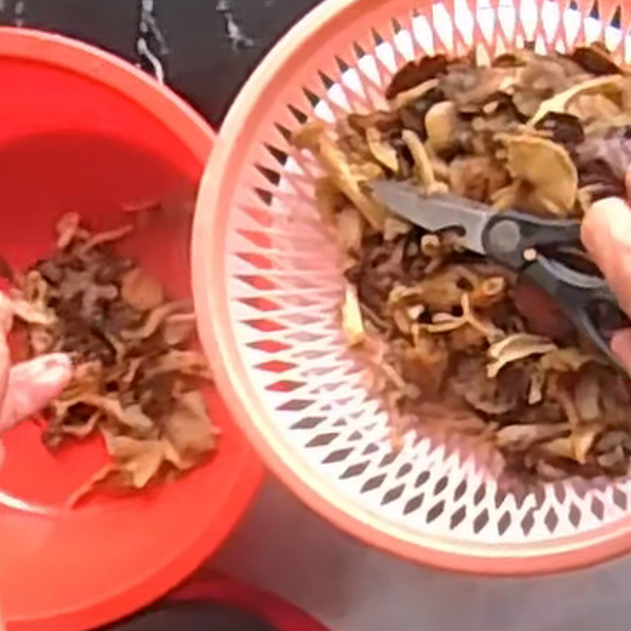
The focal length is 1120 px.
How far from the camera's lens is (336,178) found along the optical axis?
1.900 ft

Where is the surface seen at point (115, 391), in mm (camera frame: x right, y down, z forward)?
(-142, 55, 815)

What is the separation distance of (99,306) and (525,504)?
0.38 meters

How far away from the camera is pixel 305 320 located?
1.991 feet

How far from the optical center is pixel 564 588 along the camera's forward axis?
803mm

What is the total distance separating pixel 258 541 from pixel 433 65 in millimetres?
383

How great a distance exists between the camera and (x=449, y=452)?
58.8 centimetres

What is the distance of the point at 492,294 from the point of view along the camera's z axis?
54.7 cm

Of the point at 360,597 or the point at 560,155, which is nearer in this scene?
the point at 560,155

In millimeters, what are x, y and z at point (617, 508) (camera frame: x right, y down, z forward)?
(138, 88, 505)

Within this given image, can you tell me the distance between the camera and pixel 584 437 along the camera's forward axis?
0.54m

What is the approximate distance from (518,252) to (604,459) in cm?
10.8

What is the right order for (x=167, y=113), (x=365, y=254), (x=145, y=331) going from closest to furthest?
(x=365, y=254) → (x=167, y=113) → (x=145, y=331)

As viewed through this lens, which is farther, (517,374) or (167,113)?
(167,113)

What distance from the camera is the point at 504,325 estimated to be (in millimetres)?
561

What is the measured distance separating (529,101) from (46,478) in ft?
1.59

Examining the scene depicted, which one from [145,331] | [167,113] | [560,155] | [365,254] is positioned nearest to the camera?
[560,155]

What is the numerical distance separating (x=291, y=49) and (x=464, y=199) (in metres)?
0.11

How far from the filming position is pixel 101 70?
26.96 inches

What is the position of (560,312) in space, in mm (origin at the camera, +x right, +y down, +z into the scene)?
(119, -2, 538)

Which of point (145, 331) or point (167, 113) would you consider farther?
point (145, 331)

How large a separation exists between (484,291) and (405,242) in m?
0.05

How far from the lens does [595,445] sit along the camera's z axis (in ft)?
1.76
